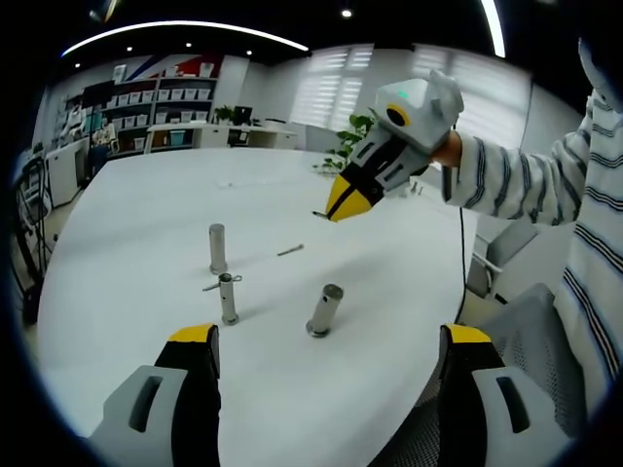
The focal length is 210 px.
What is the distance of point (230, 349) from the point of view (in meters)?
0.165

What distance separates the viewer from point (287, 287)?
261 mm

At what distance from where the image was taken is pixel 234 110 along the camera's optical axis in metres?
2.789

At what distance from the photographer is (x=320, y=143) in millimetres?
1422

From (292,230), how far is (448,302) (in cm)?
32.2

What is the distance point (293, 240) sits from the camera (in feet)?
1.178

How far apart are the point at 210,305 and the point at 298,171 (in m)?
0.683

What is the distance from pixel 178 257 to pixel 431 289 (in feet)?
1.382

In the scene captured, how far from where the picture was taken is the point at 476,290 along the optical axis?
94.5 centimetres

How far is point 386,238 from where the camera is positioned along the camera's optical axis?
1.526 ft

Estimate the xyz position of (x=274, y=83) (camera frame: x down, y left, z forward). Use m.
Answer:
(-3.854, 1.277, 3.943)

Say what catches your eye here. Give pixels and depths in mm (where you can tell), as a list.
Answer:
- fitted cotter pin (215, 286)
- loose cotter pin (289, 249): 334 mm
- striped sleeve (506, 175)

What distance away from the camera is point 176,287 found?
0.655ft

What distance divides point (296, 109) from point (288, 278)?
4.268 m

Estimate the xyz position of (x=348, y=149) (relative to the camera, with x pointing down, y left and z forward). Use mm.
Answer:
(-418, -105, 901)

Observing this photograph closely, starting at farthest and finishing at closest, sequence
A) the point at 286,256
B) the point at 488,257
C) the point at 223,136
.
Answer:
the point at 223,136 → the point at 488,257 → the point at 286,256

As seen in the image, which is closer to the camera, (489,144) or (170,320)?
(170,320)

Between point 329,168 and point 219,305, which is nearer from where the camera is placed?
point 219,305
